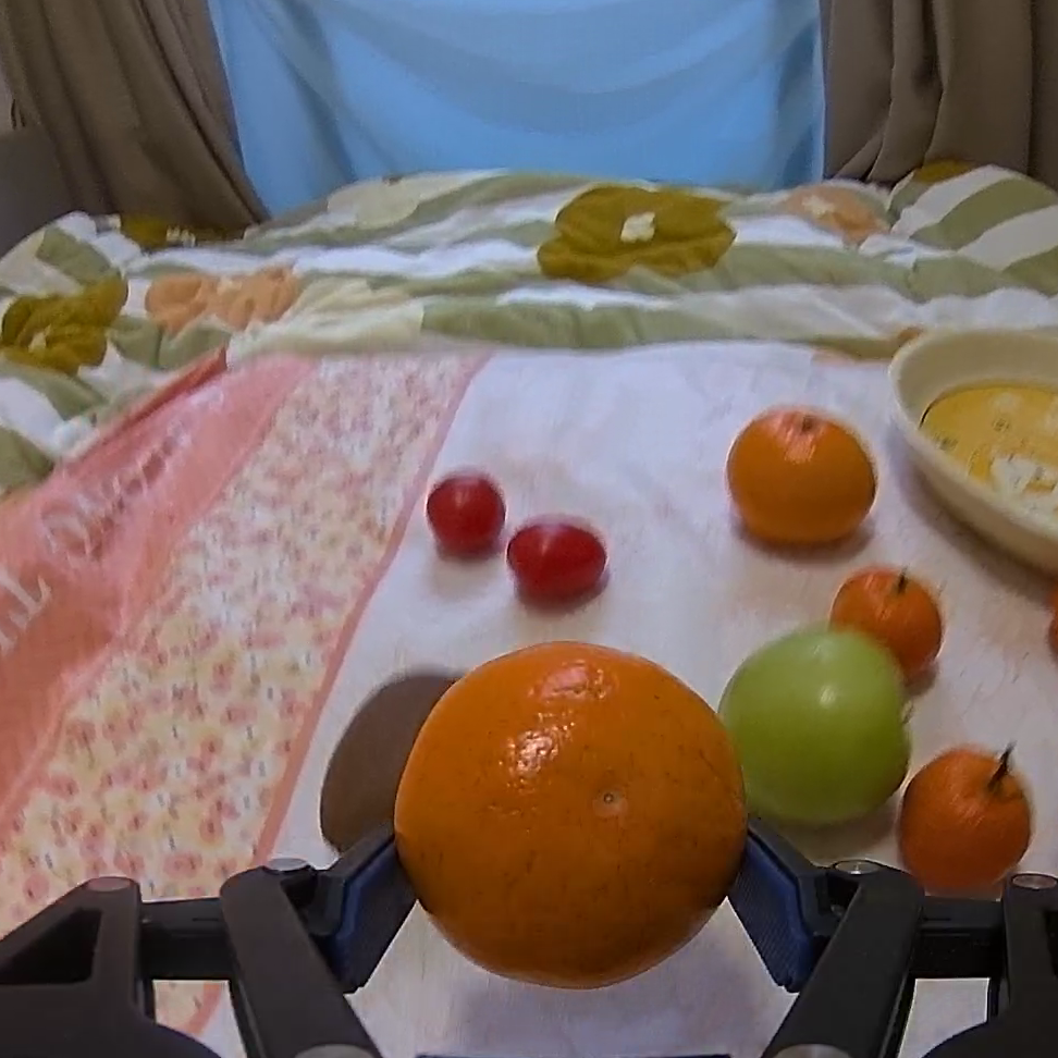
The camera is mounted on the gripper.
**Question:** Does the orange at (571, 790) measure narrower than 100 mm? True or false?
**Answer:** True.

**Question:** In the frame, is the orange at (571, 790) to the right or to the left of the apple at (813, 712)?
**Answer:** Left.

**Question:** would the orange at (571, 790) travel farther from the camera or closer to it on its way to the apple?
**Answer:** Farther.

